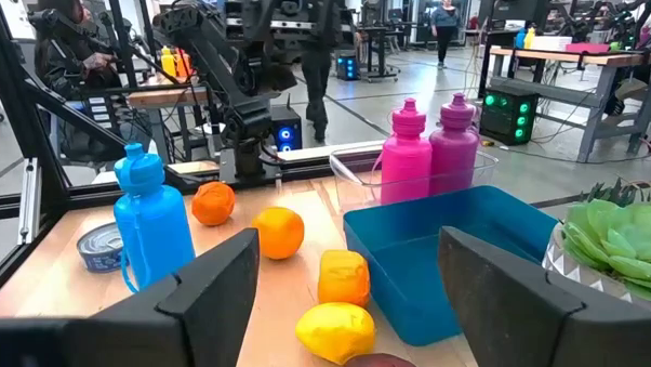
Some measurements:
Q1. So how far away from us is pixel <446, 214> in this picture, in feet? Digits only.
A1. 1.8

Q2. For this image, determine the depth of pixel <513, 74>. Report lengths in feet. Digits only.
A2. 11.6

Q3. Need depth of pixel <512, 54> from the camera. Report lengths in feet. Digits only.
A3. 11.0

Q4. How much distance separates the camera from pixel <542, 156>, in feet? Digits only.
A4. 10.1

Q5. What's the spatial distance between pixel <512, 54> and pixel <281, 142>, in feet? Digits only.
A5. 7.9

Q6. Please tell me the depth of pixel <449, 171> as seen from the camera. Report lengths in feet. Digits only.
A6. 1.8

